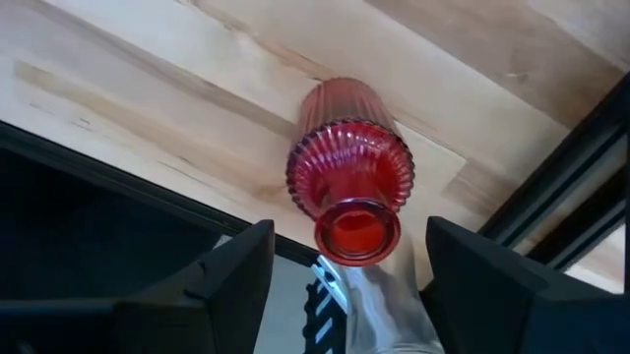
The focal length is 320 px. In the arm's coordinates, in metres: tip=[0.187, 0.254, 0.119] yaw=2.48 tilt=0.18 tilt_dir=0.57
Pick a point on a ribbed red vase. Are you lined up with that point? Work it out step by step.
Ribbed red vase: at (350, 163)
Where the gripper would land: (351, 213)
Error right in the picture: about 0.000 m
Error up in the picture: about 0.006 m
Picture right, in the arm's axes = (cos(yaw), sin(yaw)) = (cos(2.48), sin(2.48)) = (-0.789, 0.614)
Picture up, in the arm's axes = (-sin(yaw), cos(yaw)) = (-0.614, -0.789)
Move = error right * picture right + error up * picture up = 0.000 * (-0.789, 0.614) + 0.006 * (-0.614, -0.789) = (-0.004, -0.005) m
New position = tip + move = (0.187, 0.254) + (-0.004, -0.005) = (0.183, 0.249) m
Distance to move = sqrt((-0.004)^2 + (-0.005)^2) = 0.006 m
Lined up (within 0.02 m)? 0.006 < 0.02, so yes
